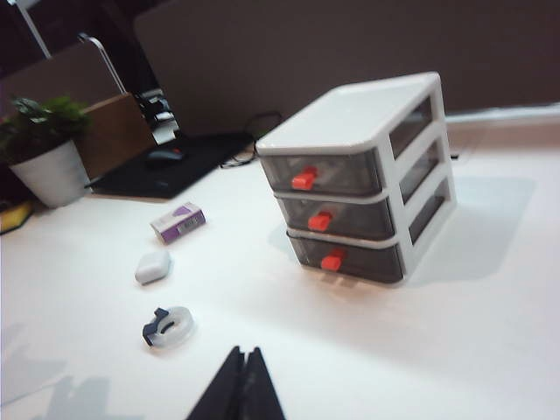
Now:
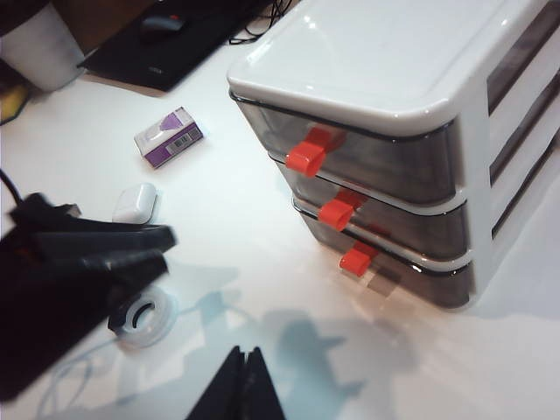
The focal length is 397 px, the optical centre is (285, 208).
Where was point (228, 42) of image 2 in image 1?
[220, 166]
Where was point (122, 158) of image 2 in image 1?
[135, 242]
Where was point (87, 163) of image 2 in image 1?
[101, 249]
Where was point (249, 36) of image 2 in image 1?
[237, 163]
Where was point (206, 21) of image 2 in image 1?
[201, 153]
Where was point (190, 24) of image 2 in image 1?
[188, 156]
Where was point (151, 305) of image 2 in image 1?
[174, 323]
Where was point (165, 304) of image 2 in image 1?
[189, 318]
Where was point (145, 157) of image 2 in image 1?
[161, 234]
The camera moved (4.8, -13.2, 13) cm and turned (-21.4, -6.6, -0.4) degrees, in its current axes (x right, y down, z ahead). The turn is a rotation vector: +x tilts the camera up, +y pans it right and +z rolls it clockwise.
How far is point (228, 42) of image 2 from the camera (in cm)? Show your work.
Same point in image 1: (220, 166)
Lens distortion: small
Without the rotation = (220, 166) rotated by (21.4, 6.6, 0.4) degrees = (263, 3)
Disparity in y = 3 - 42 = -39 px
Pixels from centre = 3 - 208 = -205 px
Depth = (focal length · move down - pixels from centre · move ahead) / disparity = (397 · (-13.2) - (-205) · 13) / (-39) = (-5240.4 - (-2665)) / (-39) = -2575.4 / (-39) = 66.0 cm
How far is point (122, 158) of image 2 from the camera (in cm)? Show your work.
Same point in image 1: (135, 242)
Lens distortion: small
Without the rotation = (135, 242) rotated by (21.4, 6.6, 0.4) degrees = (181, 91)
Disparity in y = 91 - 158 = -67 px
Pixels from centre = 91 - 208 = -117 px
Depth = (focal length · move down - pixels from centre · move ahead) / disparity = (397 · (-13.2) - (-117) · 13) / (-67) = (-5240.4 - (-1521)) / (-67) = -3719.4 / (-67) = 55.5 cm
